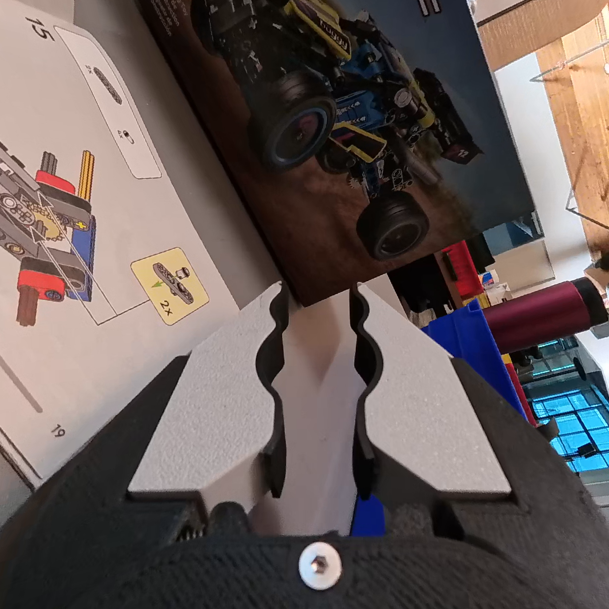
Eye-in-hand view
Which is further off, the point at (452, 107) or the point at (126, 434)?
The point at (452, 107).
what's the gap in depth from the point at (456, 365) to the point at (84, 73)
Use cm.
Around 5.0 centimetres.
How far are the point at (84, 73) and the point at (456, 365) from each other (cm)?
Around 16.3 centimetres.
From where this photo was taken, how far away is the point at (170, 456) (cm)?
Around 6.9 centimetres.
For this image, determine the depth of the point at (333, 326). Use cm.
Around 27.6 centimetres.
The point at (170, 456) and the point at (218, 365): distance (cm)?
Around 2.6 centimetres.
Distance from the point at (333, 326) to the point at (126, 434) (cm)?
Around 21.2 centimetres.
